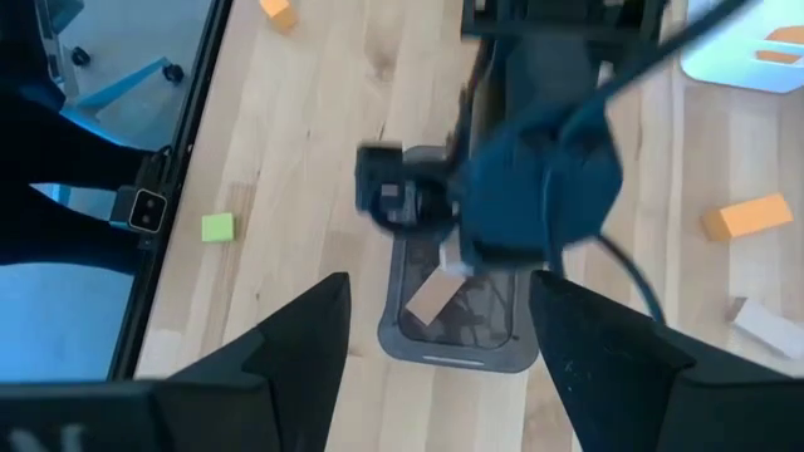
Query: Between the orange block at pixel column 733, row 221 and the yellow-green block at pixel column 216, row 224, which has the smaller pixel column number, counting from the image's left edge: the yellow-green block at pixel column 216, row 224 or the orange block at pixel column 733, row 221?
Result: The yellow-green block.
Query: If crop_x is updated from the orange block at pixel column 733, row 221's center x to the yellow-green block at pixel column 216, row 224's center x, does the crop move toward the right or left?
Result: Left.
